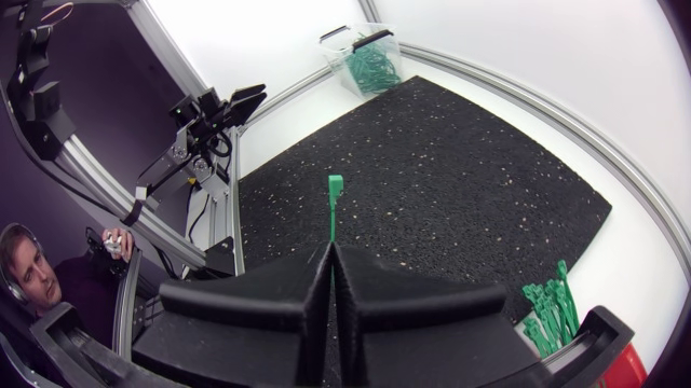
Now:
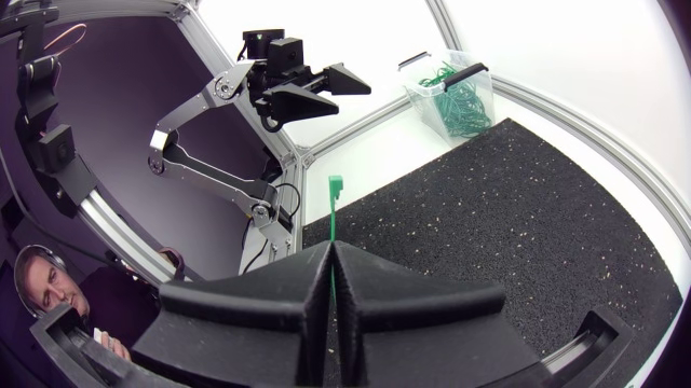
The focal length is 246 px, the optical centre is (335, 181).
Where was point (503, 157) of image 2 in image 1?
[408, 104]
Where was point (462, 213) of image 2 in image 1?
[370, 147]
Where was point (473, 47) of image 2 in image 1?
[391, 21]
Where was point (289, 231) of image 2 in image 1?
[227, 183]
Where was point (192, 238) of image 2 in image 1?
hidden
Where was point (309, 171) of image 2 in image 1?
[242, 137]
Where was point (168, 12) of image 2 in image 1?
[121, 0]
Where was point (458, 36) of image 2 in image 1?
[377, 9]
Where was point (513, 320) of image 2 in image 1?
[421, 220]
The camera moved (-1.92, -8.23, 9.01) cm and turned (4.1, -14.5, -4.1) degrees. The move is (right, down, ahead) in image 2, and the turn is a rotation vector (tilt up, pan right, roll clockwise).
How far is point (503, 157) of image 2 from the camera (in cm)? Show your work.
In image 1: (408, 104)
Lens distortion: too large to triangulate
Estimated depth ≈ 41.1 cm
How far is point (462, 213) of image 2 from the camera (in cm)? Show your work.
In image 1: (370, 147)
Lens distortion: too large to triangulate
Estimated depth ≈ 38.5 cm
